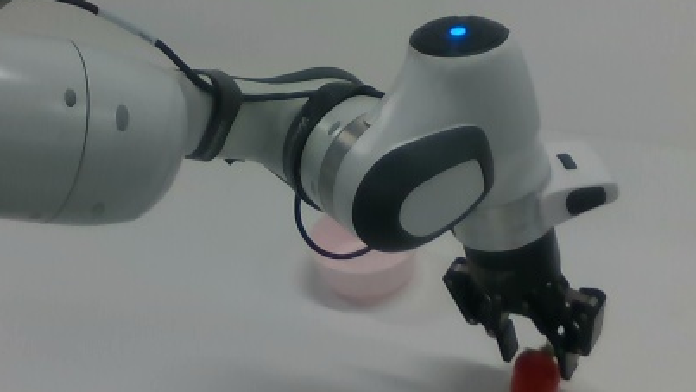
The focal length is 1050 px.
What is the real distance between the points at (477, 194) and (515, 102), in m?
0.069
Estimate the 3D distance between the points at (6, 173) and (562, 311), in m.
0.521
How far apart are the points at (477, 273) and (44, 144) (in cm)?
41.8
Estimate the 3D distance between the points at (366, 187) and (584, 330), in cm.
26.7
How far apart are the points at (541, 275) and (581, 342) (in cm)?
7.9
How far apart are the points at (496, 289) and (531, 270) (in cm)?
3.4
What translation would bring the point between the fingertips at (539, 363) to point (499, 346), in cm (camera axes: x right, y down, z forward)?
-3.6, -1.5, 0.0
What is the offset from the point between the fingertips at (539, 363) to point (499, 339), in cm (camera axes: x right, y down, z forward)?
-3.7, -2.3, -0.7
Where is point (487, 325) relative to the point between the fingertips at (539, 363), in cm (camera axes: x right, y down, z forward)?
-4.9, -3.6, -1.2
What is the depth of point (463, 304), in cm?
92.5
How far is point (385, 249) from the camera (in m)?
0.740
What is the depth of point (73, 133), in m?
0.567
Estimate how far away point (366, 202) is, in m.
0.710
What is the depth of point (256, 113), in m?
0.772
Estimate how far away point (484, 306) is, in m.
0.937
